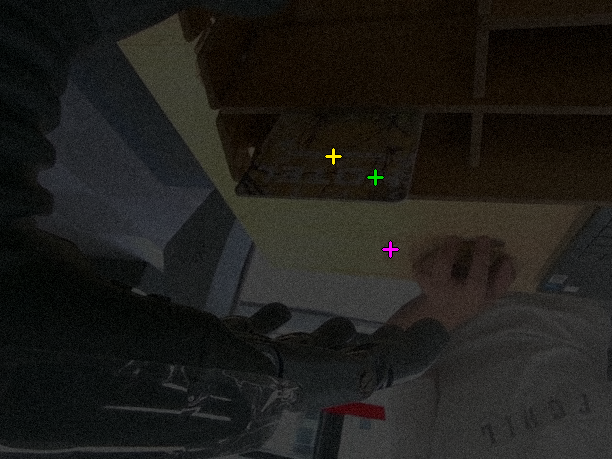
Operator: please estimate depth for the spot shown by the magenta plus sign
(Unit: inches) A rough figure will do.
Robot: Estimated at 21 inches.
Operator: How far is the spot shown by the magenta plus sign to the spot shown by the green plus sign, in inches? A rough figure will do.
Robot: Around 16 inches.
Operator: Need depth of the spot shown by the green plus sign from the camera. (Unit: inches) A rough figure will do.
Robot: Depth: 5 inches.
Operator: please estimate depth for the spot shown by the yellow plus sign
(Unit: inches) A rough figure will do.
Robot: 5 inches from the camera.
